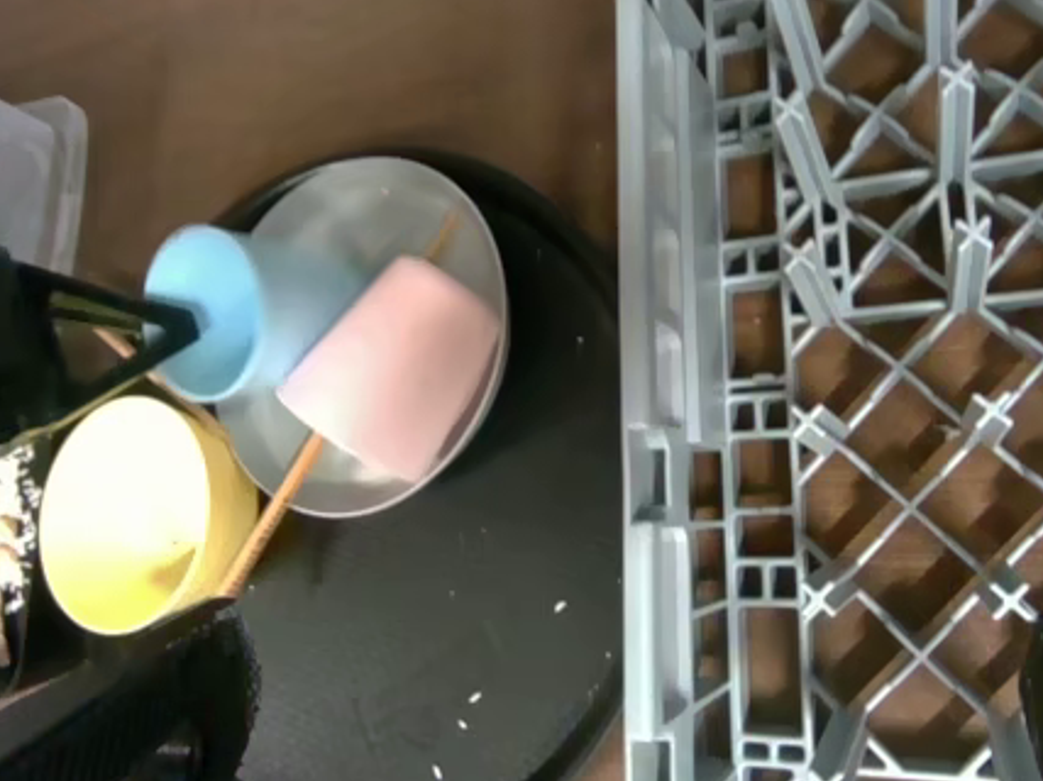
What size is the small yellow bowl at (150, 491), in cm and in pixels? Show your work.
Real span ≈ 11.9 cm
Edges: (83, 628), (191, 420)
Span in pixels = sqrt((191 - 83)^2 + (628 - 420)^2) = 234 px
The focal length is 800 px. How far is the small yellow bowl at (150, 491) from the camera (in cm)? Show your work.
Distance = focal length * real span / span in pixels = 800 * 11.9 / 234 = 40.7 cm
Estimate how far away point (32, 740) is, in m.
0.062
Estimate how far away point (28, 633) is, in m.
0.476
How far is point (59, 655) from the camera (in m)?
0.465
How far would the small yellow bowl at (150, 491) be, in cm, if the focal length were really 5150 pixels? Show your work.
Distance = focal length * real span / span in pixels = 5150 * 11.9 / 234 = 261.9 cm
